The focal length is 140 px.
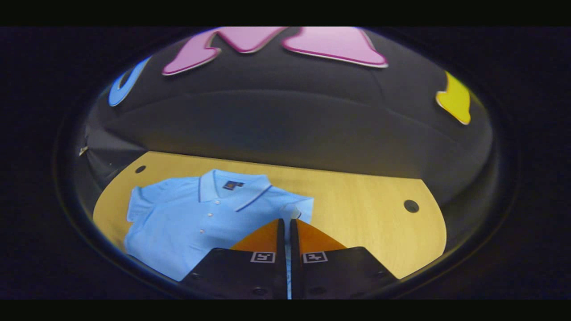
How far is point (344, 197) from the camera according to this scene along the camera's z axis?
0.291 m

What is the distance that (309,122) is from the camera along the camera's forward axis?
0.256 metres

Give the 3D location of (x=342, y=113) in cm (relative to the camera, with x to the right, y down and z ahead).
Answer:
(11.0, -12.6, 22.2)

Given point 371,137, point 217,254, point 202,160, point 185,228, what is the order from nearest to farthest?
1. point 217,254
2. point 185,228
3. point 371,137
4. point 202,160

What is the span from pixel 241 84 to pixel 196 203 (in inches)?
11.55

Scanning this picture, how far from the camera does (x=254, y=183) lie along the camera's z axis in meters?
0.307

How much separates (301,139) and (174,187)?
36.9 centimetres

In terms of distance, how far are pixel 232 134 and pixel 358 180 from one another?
1.205ft

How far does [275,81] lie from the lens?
0.178 meters

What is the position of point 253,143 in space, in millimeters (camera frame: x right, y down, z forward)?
(-81, -79, 326)

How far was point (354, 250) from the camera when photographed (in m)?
0.064

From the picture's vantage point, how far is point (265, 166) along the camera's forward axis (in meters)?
0.377

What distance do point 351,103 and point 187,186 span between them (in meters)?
0.430

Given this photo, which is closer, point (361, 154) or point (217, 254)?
point (217, 254)

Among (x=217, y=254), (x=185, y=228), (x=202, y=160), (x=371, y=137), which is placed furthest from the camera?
(x=202, y=160)

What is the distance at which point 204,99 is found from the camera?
0.207m

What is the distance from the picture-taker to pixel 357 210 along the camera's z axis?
0.255 meters

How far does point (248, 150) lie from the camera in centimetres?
35.3

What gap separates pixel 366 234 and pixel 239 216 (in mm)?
257

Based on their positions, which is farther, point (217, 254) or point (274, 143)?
point (274, 143)

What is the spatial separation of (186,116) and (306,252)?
1.293ft

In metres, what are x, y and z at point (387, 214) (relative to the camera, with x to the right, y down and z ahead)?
(0.248, 0.120, 0.233)

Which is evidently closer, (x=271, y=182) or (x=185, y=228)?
(x=185, y=228)
